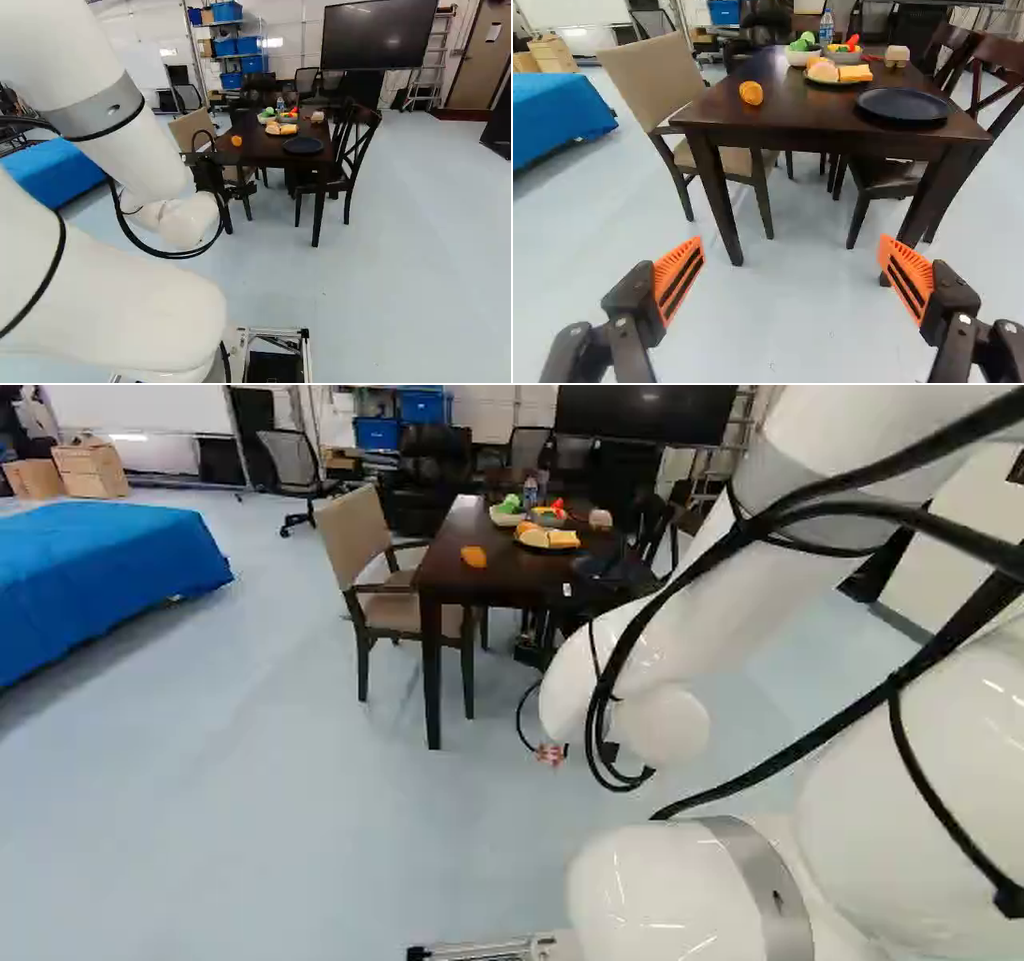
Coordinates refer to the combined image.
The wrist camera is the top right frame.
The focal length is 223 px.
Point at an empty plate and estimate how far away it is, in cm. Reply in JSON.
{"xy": [903, 105], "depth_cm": 63.2}
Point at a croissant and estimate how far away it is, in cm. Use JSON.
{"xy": [753, 93], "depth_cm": 63.5}
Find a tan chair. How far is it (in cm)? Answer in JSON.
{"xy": [637, 76], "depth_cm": 78.5}
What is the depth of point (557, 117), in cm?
164.2
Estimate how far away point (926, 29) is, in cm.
294.8
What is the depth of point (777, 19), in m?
2.802
